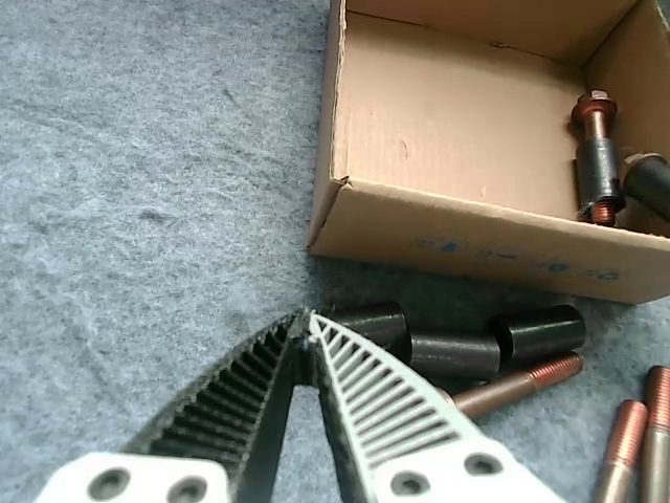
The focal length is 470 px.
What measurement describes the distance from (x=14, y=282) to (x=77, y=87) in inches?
3.46

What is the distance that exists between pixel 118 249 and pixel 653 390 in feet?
0.692

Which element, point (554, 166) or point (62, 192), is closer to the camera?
point (62, 192)

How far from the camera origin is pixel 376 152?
0.211 meters

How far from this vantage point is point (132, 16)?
0.725 ft

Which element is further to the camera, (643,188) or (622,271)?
(643,188)

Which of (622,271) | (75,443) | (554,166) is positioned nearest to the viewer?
(75,443)

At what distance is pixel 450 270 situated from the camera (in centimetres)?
18.6

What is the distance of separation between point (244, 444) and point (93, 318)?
0.106m

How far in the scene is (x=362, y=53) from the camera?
234mm

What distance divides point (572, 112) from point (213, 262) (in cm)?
19.6

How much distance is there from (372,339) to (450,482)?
9.1 cm

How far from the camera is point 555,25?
24.4 cm

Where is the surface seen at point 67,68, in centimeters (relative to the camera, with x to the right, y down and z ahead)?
(-11.4, -7.9, 20.2)

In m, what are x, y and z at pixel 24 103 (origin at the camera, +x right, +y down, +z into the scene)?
(-0.126, -0.061, 0.192)

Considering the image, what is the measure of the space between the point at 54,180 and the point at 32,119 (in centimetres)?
3.1

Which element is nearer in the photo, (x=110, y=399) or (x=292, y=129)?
(x=110, y=399)

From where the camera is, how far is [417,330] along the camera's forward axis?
16.6 centimetres

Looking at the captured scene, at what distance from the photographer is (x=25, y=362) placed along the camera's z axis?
15.2 cm

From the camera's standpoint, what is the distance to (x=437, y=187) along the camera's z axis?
0.685 ft

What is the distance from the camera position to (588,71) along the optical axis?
26.2 centimetres

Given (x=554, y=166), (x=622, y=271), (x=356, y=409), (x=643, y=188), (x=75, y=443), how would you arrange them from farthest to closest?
(x=554, y=166)
(x=643, y=188)
(x=622, y=271)
(x=75, y=443)
(x=356, y=409)

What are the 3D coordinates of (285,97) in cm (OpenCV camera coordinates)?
(-2.3, -7.1, 21.7)
